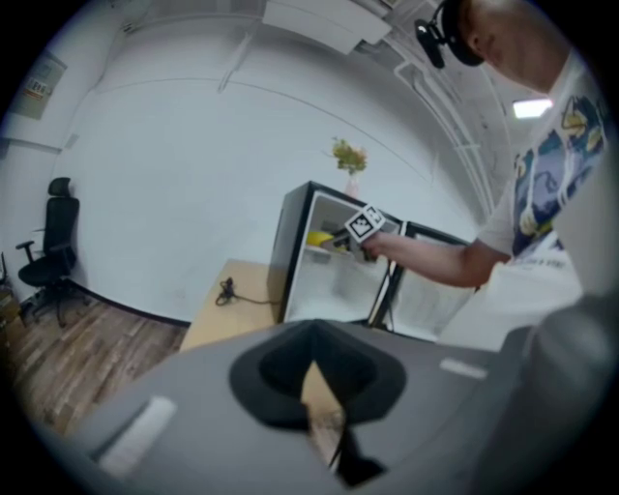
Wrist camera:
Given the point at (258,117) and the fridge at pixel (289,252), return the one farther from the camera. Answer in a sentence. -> The point at (258,117), it's more distant.
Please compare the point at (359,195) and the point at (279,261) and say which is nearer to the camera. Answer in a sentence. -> The closer one is the point at (279,261).
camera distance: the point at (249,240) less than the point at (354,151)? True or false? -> False
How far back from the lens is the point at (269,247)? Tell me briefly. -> Close to 111 centimetres.
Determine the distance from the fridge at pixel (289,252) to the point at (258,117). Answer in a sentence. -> They're about 116 centimetres apart.
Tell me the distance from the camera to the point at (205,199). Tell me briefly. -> Maybe 88 centimetres.
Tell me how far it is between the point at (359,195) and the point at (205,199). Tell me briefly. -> About 128 centimetres apart.
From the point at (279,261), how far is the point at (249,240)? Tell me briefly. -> Estimated: 63 centimetres.
